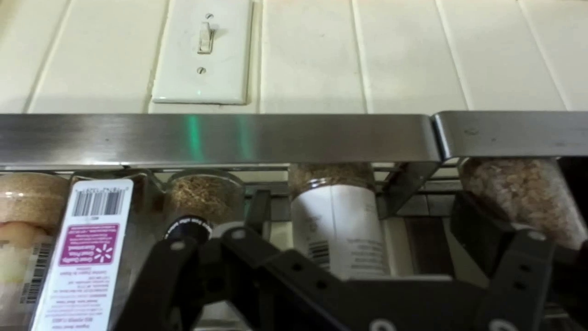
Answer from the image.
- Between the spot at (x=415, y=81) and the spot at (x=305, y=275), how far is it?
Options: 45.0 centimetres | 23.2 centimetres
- 23.2 centimetres
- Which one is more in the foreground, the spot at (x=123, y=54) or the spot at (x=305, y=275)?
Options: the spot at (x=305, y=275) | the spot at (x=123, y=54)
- the spot at (x=305, y=275)
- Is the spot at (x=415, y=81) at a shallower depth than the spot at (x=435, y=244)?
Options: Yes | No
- No
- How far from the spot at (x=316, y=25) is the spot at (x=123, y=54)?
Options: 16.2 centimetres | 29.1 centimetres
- 16.2 centimetres
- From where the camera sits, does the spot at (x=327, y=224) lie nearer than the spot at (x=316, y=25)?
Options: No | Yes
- Yes
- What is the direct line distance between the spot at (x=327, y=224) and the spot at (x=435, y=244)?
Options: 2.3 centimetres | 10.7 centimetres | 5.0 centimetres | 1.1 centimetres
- 10.7 centimetres
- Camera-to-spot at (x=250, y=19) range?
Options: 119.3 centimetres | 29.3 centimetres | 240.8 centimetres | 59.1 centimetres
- 29.3 centimetres
